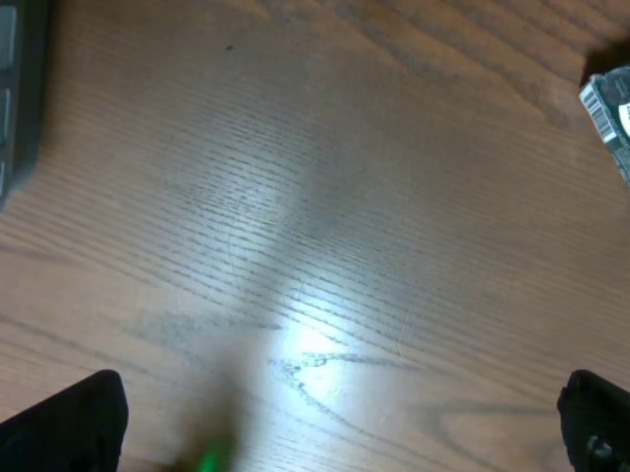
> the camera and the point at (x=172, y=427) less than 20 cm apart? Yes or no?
No
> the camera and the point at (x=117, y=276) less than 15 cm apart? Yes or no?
No
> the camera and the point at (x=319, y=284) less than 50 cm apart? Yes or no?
Yes
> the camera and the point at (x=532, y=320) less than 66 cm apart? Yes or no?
Yes
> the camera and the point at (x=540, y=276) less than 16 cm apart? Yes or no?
No
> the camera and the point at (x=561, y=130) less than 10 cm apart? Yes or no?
No
